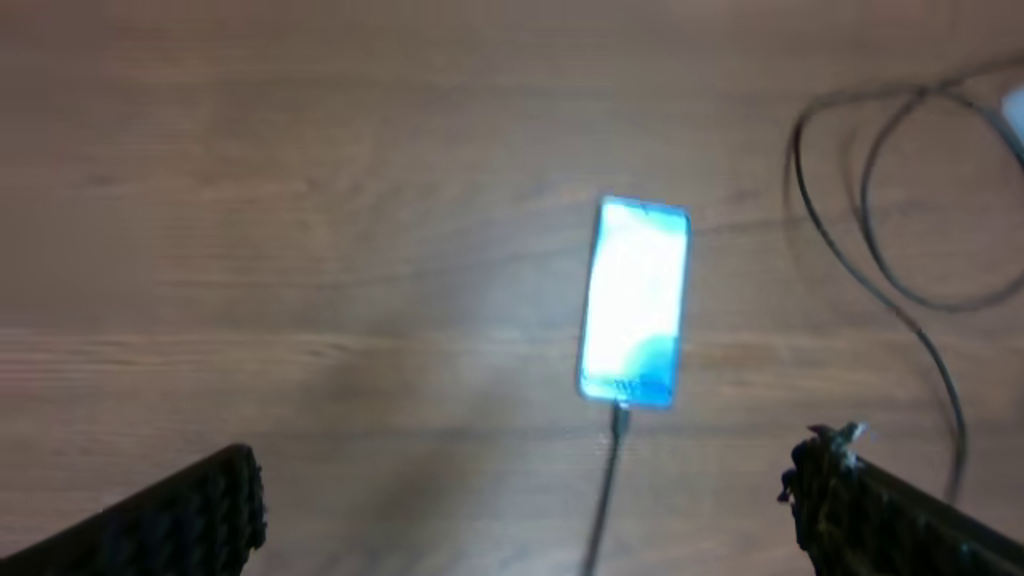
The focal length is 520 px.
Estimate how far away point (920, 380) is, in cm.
43.7
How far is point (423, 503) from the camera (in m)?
0.389
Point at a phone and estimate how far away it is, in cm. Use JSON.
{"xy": [631, 338], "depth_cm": 41.2}
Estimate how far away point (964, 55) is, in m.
0.485
